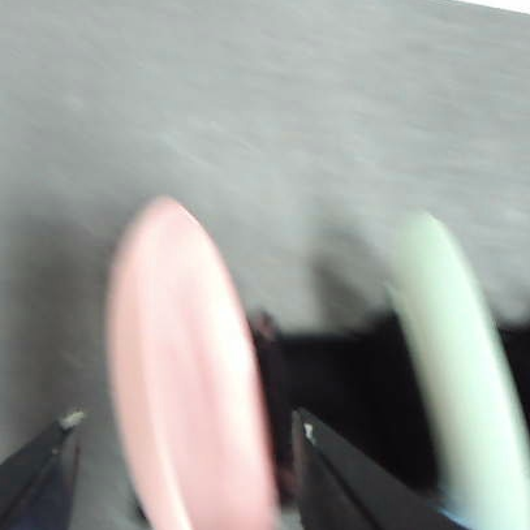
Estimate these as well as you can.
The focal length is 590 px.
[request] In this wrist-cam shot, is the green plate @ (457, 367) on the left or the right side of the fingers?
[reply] Right, judging by the image.
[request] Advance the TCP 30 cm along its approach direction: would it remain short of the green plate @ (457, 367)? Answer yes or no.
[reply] no
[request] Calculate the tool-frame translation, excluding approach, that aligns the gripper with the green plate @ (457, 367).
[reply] You'd move 12.0 cm right and 5.6 cm down.
